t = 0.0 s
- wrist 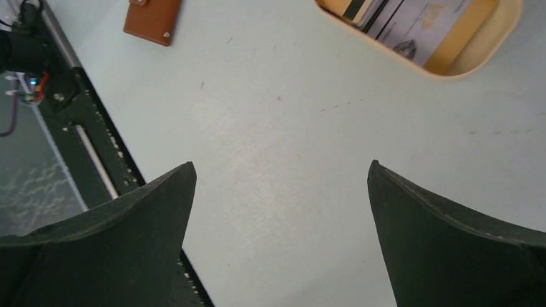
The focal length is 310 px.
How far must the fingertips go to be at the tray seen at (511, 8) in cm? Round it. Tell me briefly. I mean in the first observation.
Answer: The fingertips are 27 centimetres from the tray seen at (511, 8).
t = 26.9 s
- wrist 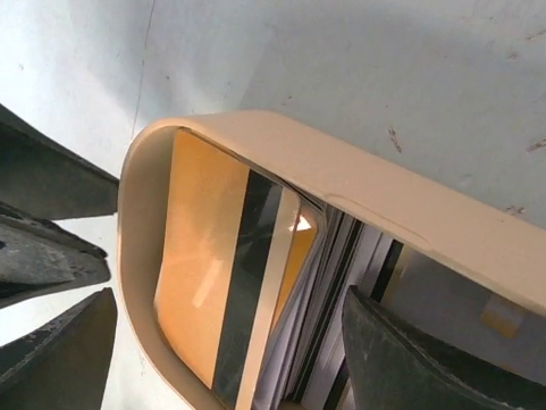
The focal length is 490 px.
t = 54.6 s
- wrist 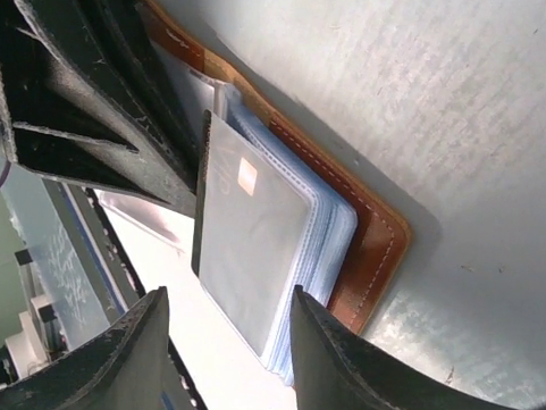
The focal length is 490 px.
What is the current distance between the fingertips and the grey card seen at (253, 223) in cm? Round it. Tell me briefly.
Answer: Distance is 3 centimetres.
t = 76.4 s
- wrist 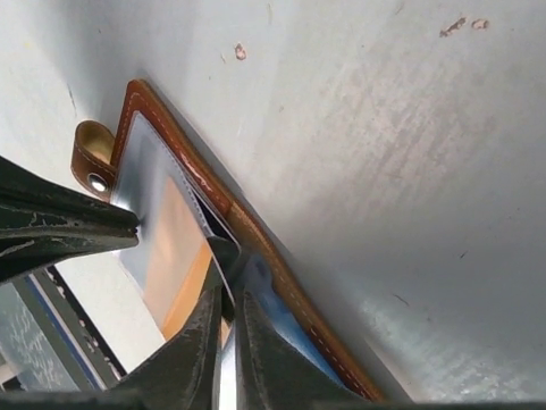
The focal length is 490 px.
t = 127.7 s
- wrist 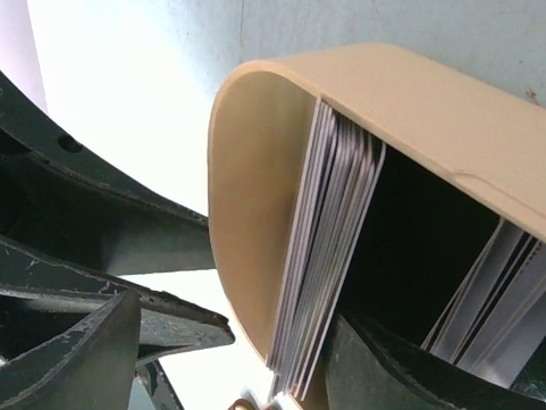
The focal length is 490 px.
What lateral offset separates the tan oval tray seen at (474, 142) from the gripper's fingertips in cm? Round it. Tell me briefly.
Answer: It's 4 centimetres right.
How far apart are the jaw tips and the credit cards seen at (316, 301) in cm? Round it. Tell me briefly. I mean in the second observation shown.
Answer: 3 centimetres in a straight line.
